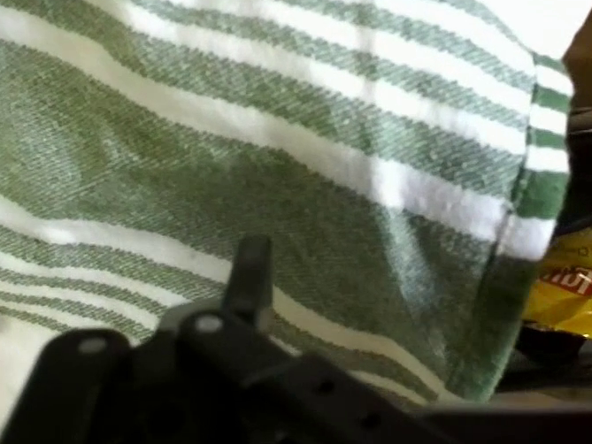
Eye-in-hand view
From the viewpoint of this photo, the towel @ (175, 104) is 18.6 cm away.
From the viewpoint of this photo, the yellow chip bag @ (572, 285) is 70.0 cm away.
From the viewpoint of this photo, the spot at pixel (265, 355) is 10.6 cm away.
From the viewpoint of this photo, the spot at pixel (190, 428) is 11.8 cm away.
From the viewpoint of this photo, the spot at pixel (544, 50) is 17.2 cm away.
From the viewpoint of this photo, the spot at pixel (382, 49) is 16.2 cm away.
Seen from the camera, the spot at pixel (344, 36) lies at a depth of 16.4 cm.
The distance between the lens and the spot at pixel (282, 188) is 19.1 cm.
